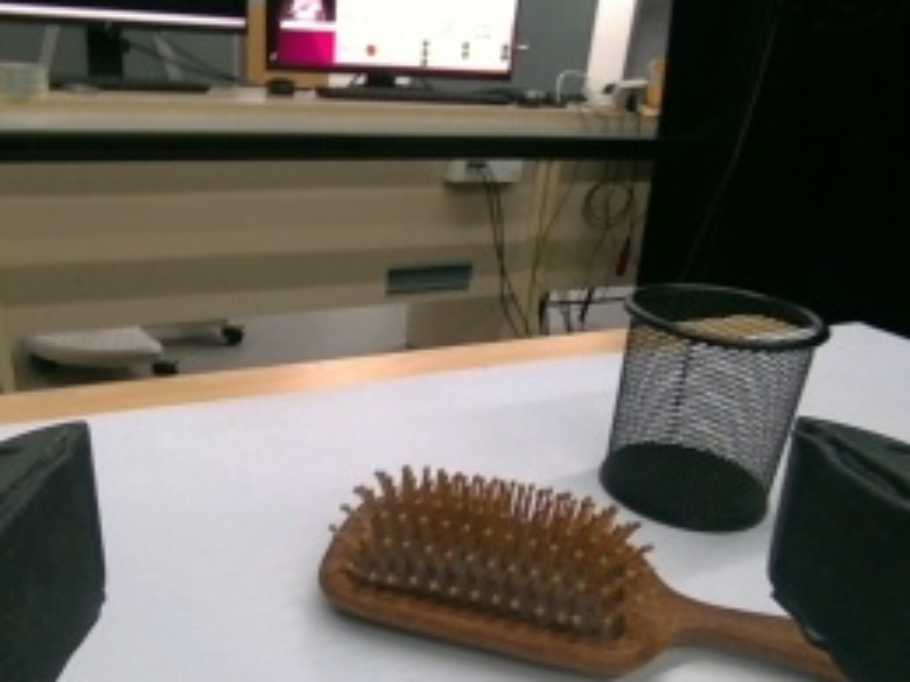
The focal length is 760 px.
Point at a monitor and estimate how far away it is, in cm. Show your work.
Location: (383, 33)
Edge pixels: (267, 38), (512, 38)
Size in the image = 512 - 267 = 245 px
Real size ≈ 60.6 cm
Distance from the camera = focal length × real size / size in the image = 760 × 60.6 / 245 = 188.0 cm
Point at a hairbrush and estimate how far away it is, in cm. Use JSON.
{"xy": [495, 564], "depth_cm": 28.4}
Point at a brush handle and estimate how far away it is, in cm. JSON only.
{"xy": [757, 634], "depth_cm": 27.5}
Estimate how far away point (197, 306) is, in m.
1.547
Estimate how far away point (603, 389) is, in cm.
52.1
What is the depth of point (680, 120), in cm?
144.9
